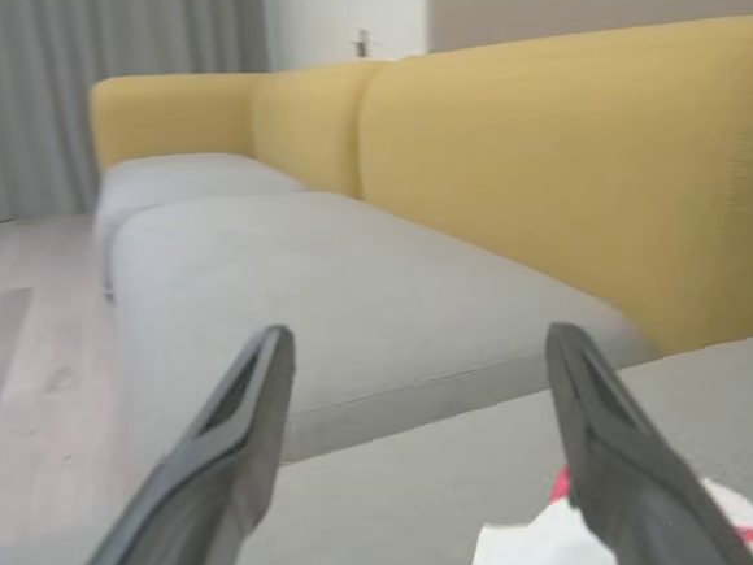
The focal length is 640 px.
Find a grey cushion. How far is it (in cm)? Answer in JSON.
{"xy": [417, 313], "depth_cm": 71.3}
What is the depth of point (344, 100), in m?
1.696
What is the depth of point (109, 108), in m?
2.510
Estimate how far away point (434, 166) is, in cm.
128.9
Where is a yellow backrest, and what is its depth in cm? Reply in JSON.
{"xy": [653, 157], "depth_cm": 77.4}
